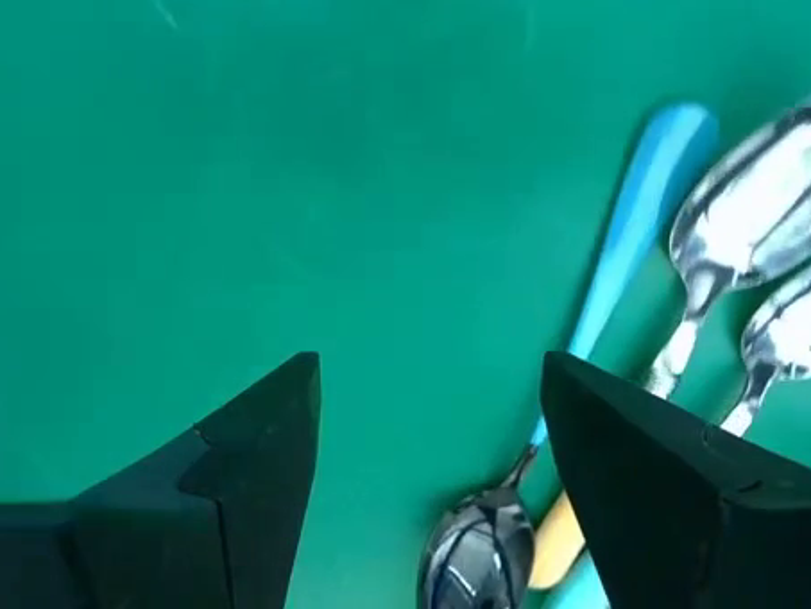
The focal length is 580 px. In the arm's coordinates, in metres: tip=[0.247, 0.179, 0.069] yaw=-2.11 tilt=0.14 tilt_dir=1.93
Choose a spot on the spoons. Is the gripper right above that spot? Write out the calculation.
Spoons: pixel (768, 305)
Going straight down, the gripper lands at: (448, 232)
Gap right in the picture ≈ 0.095 m
Gap up in the picture ≈ -0.018 m
Picture right, in the arm's axes = (cos(yaw), sin(yaw)) = (cos(-2.11), sin(-2.11)) = (-0.513, -0.858)
Picture up, in the arm's axes = (-sin(yaw), cos(yaw)) = (0.858, -0.513)
Move = gap right * picture right + gap up * picture up = 0.095 * (-0.513, -0.858) + (-0.018) * (0.858, -0.513) = (-0.064, -0.072) m
New position = tip + move = (0.247, 0.179) + (-0.064, -0.072) = (0.183, 0.107) m
Length of the move = sqrt((-0.064)^2 + (-0.072)^2) = 0.096 m
Lined up (within 0.02 m)? 0.096 >= 0.02, so no
